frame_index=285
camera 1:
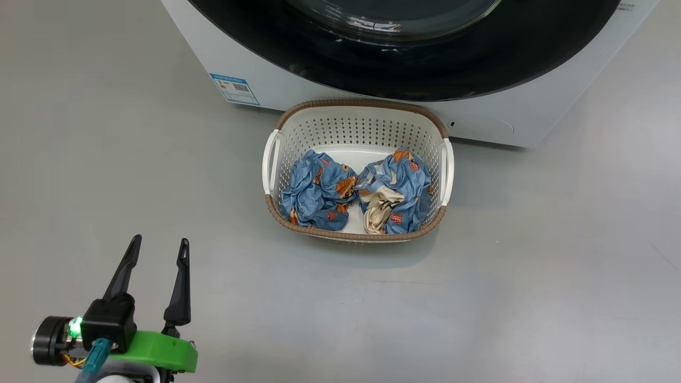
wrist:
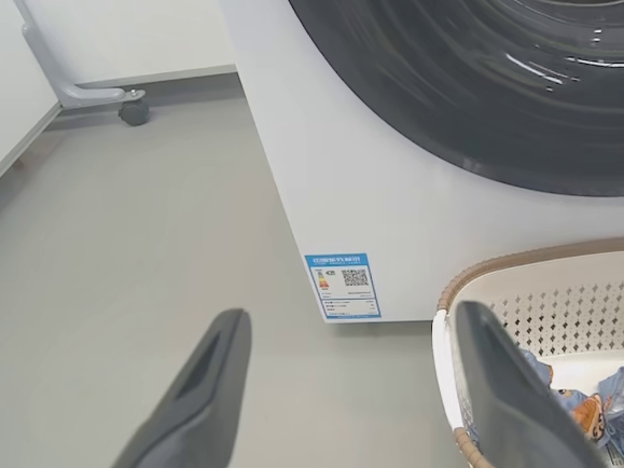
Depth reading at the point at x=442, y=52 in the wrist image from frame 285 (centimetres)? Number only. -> 35.3
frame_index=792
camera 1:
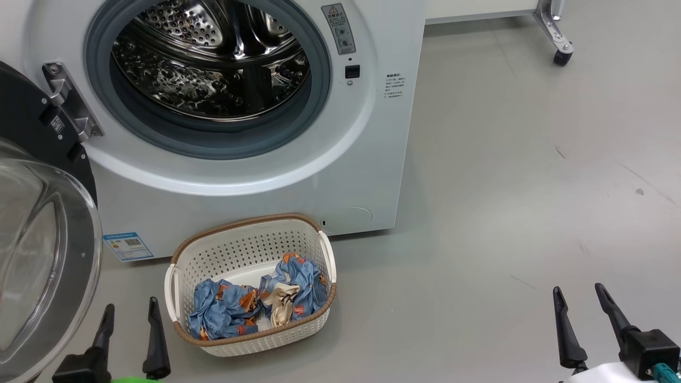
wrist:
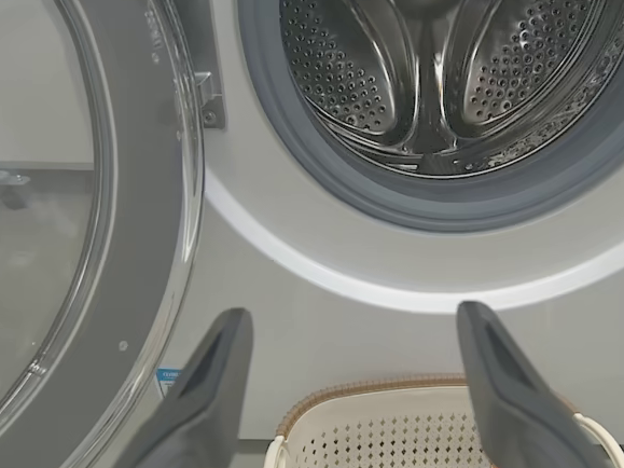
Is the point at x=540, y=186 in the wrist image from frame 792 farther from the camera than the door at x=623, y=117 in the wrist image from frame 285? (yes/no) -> Yes
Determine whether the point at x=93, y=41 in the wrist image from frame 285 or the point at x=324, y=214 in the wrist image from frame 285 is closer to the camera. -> point at x=324, y=214 in the wrist image from frame 285
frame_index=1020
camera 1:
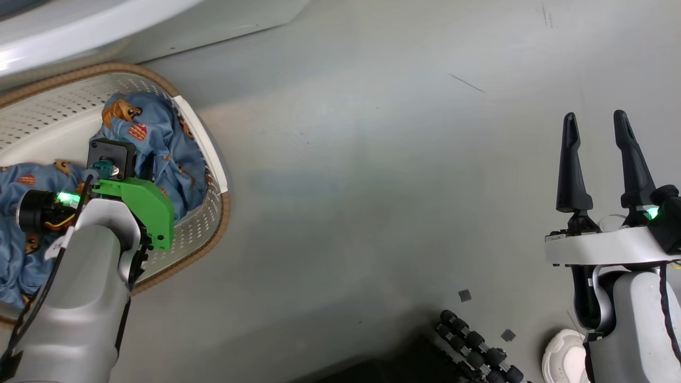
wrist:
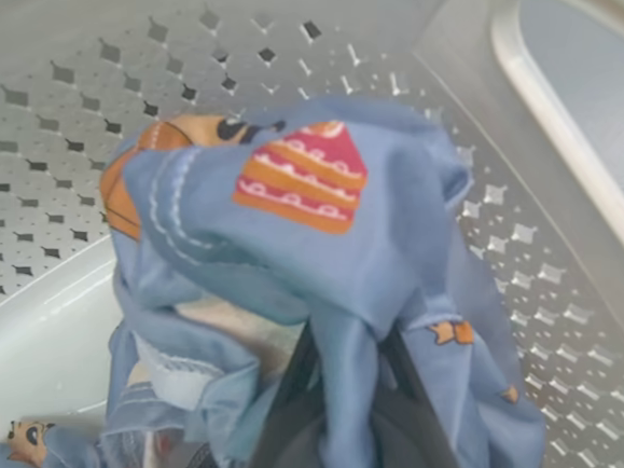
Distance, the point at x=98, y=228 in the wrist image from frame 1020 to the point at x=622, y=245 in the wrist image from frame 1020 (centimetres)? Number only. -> 16.8
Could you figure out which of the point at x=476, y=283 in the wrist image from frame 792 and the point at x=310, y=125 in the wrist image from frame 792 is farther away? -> point at x=476, y=283 in the wrist image from frame 792
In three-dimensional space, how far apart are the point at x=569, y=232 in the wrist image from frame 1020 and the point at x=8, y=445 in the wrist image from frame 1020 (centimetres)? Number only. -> 19.1
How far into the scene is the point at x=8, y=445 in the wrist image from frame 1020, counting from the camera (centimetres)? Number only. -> 18.9
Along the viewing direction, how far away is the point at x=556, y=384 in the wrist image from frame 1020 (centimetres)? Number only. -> 13.4
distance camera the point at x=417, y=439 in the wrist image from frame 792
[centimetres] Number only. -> 54.4
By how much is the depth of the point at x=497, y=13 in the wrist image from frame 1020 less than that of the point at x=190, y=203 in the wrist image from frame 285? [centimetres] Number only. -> 81.6
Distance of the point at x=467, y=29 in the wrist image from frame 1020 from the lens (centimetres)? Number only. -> 9.4
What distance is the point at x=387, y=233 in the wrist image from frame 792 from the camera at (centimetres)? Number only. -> 46.2
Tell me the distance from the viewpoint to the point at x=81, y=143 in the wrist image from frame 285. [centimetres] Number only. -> 115.6
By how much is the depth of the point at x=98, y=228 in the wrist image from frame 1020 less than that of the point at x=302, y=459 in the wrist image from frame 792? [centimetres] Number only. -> 30.3
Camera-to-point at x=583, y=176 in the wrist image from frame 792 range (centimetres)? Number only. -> 42.0
